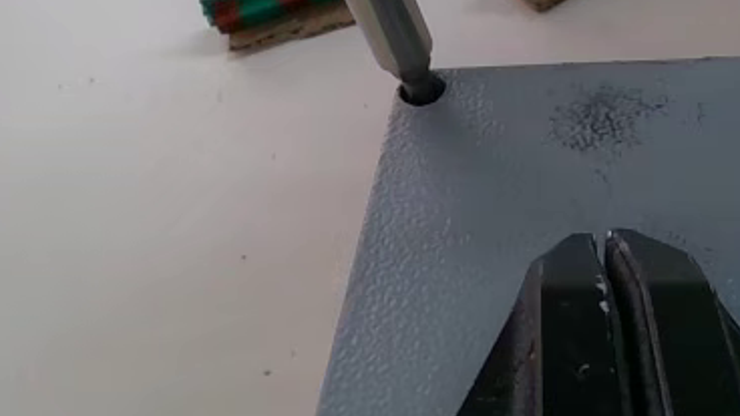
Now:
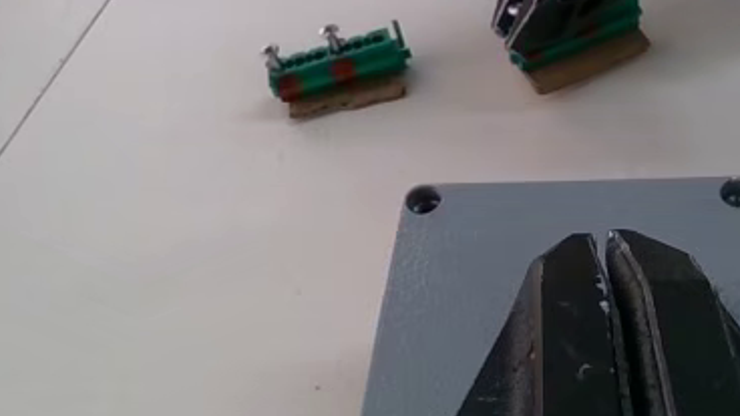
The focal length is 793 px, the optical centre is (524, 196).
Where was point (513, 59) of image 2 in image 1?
out of view
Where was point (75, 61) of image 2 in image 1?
out of view
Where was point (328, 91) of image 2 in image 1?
[274, 17]
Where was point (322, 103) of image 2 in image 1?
[268, 32]
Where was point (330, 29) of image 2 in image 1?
out of view
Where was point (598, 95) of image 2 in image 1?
[600, 4]
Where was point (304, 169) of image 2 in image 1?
[250, 110]
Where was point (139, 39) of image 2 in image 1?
out of view
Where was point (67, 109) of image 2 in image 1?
out of view
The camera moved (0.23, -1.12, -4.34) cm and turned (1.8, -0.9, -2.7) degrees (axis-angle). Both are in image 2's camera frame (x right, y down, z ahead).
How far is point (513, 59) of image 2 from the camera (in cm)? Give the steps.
In image 1: out of view, so can't triangulate
Depth ≈ 26.6 cm
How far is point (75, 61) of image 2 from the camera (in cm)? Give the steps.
In image 1: out of view, so can't triangulate
Depth ≈ 30.6 cm
